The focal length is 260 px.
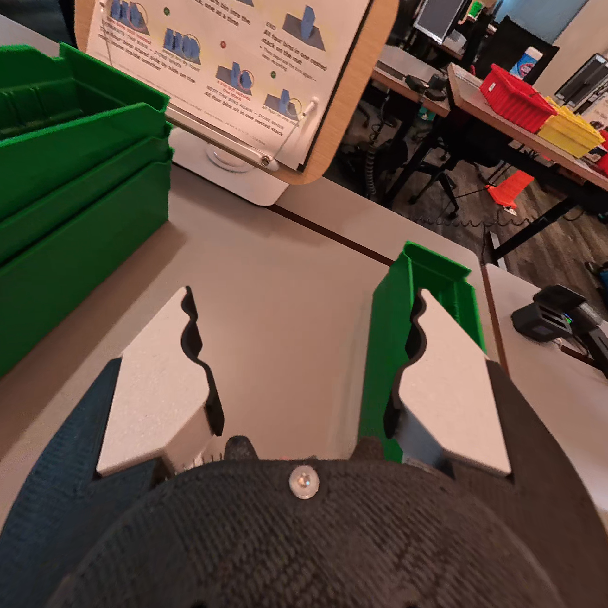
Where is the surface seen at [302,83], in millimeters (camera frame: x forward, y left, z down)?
(305, 1, -264)

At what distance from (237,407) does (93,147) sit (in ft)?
0.844

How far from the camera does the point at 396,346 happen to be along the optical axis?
0.919ft

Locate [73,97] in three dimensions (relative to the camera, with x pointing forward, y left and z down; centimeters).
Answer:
(25.6, 23.2, -20.8)

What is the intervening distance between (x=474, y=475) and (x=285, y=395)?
0.251 m

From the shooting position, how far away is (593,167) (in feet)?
4.441

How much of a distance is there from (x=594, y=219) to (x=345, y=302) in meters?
5.291

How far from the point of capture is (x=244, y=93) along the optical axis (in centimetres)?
31.2

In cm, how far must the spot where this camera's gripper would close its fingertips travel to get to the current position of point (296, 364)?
18.3

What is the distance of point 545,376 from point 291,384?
18.76 inches

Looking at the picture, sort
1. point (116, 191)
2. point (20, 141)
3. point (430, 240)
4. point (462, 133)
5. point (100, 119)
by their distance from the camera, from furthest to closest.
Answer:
1. point (462, 133)
2. point (430, 240)
3. point (116, 191)
4. point (100, 119)
5. point (20, 141)

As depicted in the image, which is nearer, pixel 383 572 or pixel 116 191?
pixel 383 572

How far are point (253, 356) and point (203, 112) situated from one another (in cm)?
30.7

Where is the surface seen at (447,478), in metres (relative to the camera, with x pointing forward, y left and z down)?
(0.056, -0.032, 0.038)

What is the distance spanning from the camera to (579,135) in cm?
124.6

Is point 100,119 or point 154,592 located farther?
point 100,119

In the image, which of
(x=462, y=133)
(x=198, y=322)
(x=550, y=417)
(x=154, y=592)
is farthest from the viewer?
(x=462, y=133)

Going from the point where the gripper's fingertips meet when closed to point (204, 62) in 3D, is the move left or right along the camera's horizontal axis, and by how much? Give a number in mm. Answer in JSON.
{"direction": "left", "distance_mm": 118}

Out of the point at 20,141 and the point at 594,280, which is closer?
the point at 20,141

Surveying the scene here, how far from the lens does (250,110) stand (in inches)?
12.43

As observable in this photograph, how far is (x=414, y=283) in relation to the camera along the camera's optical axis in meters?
0.393

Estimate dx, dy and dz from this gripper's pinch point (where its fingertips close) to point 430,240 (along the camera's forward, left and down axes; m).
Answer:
(0.410, -0.278, -0.125)

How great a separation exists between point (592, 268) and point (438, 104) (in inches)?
106.81

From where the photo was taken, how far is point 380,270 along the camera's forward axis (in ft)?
1.496

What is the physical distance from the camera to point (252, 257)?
37.6cm

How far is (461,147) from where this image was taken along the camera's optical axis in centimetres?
181.0

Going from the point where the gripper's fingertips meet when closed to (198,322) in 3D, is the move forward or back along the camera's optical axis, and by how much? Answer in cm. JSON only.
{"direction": "forward", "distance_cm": 14.7}
